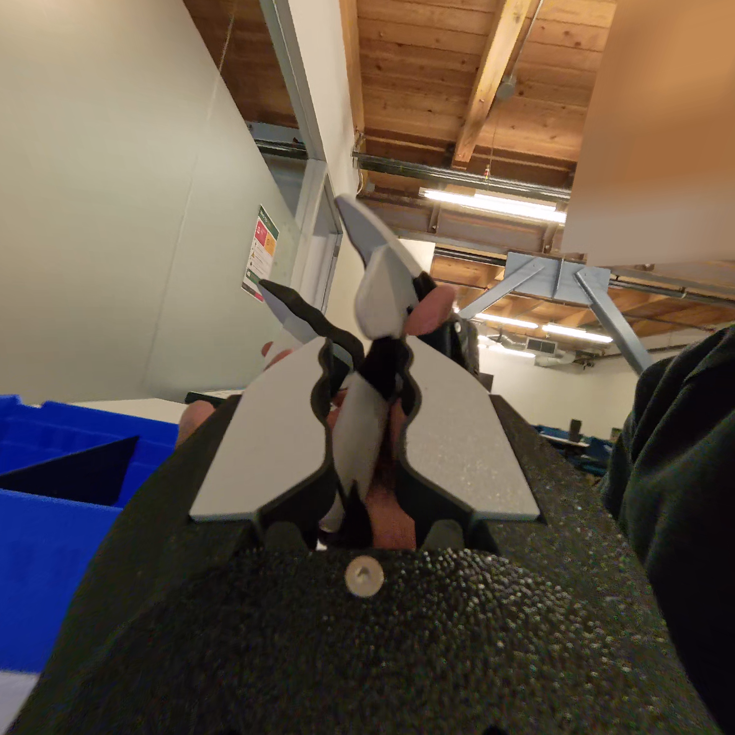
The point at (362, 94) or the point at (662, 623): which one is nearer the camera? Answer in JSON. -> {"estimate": "point at (662, 623)"}
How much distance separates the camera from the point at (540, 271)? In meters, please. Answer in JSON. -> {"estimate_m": 3.36}
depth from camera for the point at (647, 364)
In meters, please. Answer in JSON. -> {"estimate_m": 3.65}
